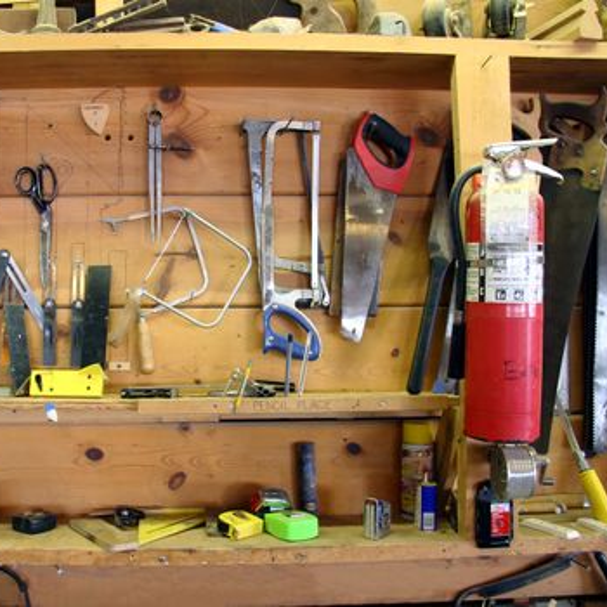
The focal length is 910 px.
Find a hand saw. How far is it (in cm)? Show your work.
Pixel: (569, 224)
Opposite edges: (545, 450), (580, 106)
Apparent size = √((580 - 545)² + (450 - 106)²) = 346 px
Real size ≈ 62.8 cm
Distance = focal length × real size / apparent size = 910 × 62.8 / 346 = 165.2 cm
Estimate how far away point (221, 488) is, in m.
1.726
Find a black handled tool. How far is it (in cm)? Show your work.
Pixel: (434, 269)
Opposite edges: (417, 392), (451, 146)
Apparent size = √((451 - 417)² + (392 - 146)²) = 248 px
Real size ≈ 46.1 cm
Distance = focal length × real size / apparent size = 910 × 46.1 / 248 = 169.2 cm
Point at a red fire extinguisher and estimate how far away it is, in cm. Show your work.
Pixel: (505, 295)
Opposite edges: (502, 441), (512, 143)
Apparent size = √((512 - 502)² + (441 - 143)²) = 298 px
Real size ≈ 48.3 cm
Distance = focal length × real size / apparent size = 910 × 48.3 / 298 = 147.5 cm
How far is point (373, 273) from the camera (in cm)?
169.0
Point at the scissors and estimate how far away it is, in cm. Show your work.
Pixel: (42, 202)
Opposite edges: (40, 160), (51, 295)
Apparent size = √((51 - 40)² + (295 - 160)²) = 135 px
Real size ≈ 25.7 cm
Distance = focal length × real size / apparent size = 910 × 25.7 / 135 = 173.2 cm
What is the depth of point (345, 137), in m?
1.738
